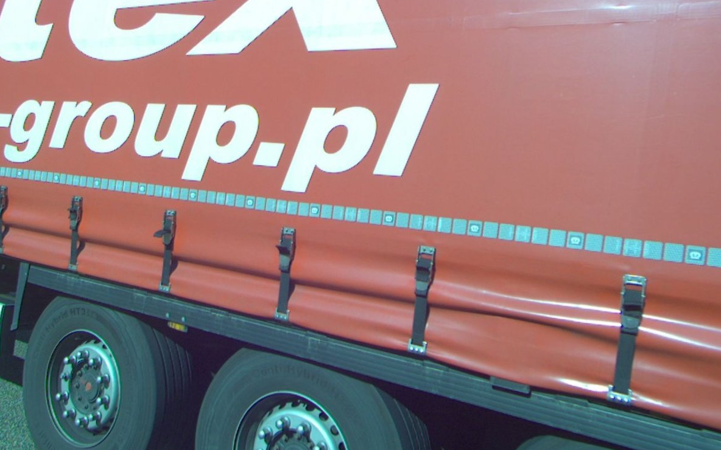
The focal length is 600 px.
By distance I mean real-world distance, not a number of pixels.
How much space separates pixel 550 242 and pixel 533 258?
398 mm

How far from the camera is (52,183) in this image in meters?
3.08

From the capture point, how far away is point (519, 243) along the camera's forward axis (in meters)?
2.04

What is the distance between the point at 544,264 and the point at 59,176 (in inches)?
94.6

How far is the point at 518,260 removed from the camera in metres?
2.46

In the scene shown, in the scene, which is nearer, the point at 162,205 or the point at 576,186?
the point at 576,186

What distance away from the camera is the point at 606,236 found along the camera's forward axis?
7.85ft

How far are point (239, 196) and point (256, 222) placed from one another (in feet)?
1.44

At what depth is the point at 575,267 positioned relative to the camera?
7.72ft

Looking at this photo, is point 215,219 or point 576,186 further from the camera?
point 215,219

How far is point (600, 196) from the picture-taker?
2384 millimetres

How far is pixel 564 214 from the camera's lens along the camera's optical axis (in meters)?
2.32

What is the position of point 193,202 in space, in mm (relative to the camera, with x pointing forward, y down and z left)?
(2620, -98, 743)

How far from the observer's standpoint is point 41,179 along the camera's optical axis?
10.2 feet

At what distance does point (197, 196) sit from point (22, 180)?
103 centimetres

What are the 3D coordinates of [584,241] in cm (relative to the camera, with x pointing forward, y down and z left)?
(238, 6, -85)

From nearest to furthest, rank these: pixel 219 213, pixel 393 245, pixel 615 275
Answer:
pixel 615 275
pixel 393 245
pixel 219 213

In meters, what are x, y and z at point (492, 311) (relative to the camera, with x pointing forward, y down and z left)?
(2.68, 0.36, -0.57)

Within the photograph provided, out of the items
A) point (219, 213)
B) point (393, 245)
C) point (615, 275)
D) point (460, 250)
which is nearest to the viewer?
point (615, 275)

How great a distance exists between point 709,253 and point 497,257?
79cm

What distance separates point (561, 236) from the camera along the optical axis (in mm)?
2422

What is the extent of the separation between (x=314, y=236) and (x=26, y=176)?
1.69 m

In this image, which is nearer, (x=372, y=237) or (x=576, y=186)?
(x=576, y=186)
